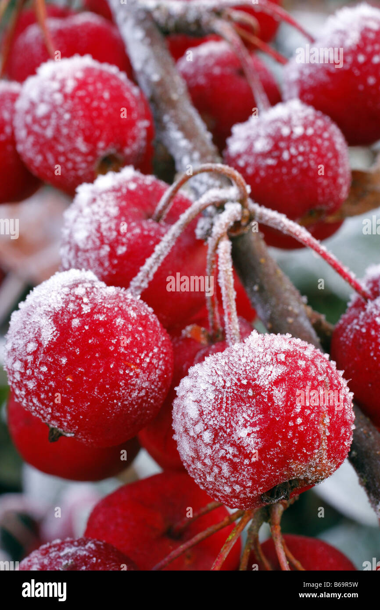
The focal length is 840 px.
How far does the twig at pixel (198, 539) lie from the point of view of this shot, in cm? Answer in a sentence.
The distance from the camera to the twig at pixel (198, 539) is 12.4 cm.

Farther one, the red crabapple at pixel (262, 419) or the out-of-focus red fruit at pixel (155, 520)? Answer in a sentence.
Between the out-of-focus red fruit at pixel (155, 520) and the red crabapple at pixel (262, 419), the one that lies farther from the camera is the out-of-focus red fruit.

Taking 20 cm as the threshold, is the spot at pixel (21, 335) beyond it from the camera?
no

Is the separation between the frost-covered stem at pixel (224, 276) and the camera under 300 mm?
yes

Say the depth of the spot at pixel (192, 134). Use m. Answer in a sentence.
In this image, the depth of the spot at pixel (192, 134) is roughly 0.154 m.

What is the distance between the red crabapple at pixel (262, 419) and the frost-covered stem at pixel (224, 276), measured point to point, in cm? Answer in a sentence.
The segment joining the red crabapple at pixel (262, 419) and the frost-covered stem at pixel (224, 276) has a length of 2.3 cm.

